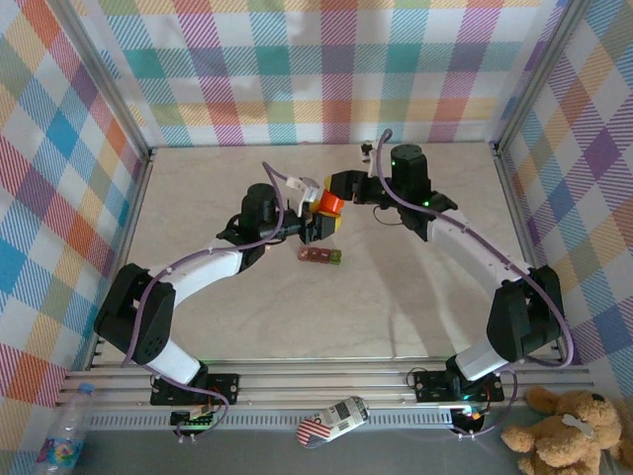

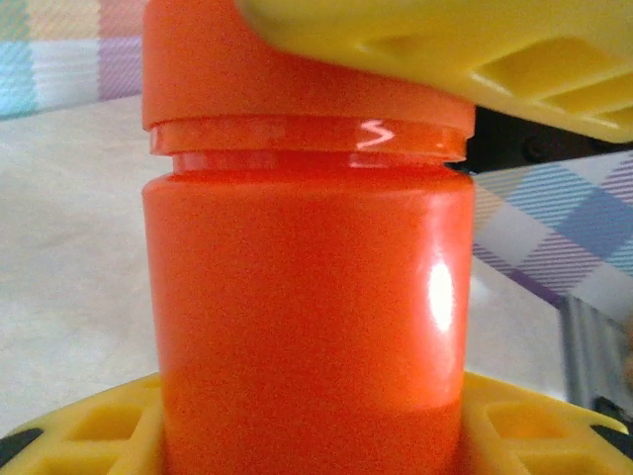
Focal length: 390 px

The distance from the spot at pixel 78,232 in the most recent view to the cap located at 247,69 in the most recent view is 380mm.
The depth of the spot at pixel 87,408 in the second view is 67mm.
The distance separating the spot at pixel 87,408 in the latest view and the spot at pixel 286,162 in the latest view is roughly 55mm.
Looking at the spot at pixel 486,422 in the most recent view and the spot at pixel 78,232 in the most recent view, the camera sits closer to the spot at pixel 486,422 in the most recent view.
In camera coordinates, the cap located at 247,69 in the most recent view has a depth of 46mm.
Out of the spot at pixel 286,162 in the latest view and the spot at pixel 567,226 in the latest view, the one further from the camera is the spot at pixel 567,226 in the latest view.
